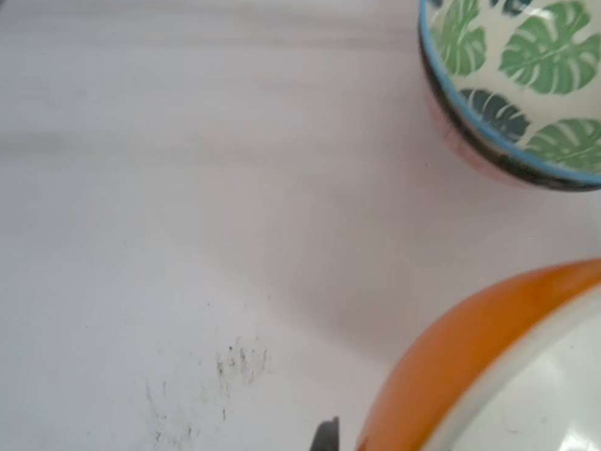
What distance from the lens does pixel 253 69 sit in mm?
213

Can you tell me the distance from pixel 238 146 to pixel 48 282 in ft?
0.33

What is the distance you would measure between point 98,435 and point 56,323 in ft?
0.16

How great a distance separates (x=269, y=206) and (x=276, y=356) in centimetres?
6.4

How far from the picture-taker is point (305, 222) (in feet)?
0.65

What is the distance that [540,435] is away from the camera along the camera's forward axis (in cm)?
11.4

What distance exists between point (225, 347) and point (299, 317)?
0.114 feet

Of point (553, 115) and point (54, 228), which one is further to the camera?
point (54, 228)

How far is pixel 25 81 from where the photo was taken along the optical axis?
0.21 metres

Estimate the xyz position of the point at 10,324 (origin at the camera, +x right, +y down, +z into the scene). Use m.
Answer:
(-0.121, 0.039, 0.195)

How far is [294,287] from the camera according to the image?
0.638ft

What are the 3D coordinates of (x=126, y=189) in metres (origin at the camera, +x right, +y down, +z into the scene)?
(-0.079, -0.016, 0.204)

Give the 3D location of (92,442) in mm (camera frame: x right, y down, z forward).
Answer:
(-84, 84, 187)

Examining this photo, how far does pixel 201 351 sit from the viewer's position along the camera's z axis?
191mm

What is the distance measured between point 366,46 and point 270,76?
54 millimetres

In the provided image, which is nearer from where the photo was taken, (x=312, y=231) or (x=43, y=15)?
(x=312, y=231)

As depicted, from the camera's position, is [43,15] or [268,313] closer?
[268,313]

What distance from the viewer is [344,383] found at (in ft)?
0.61

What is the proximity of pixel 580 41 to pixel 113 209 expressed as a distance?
23.4cm

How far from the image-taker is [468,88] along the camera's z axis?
7.26 inches

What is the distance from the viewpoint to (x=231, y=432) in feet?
0.61
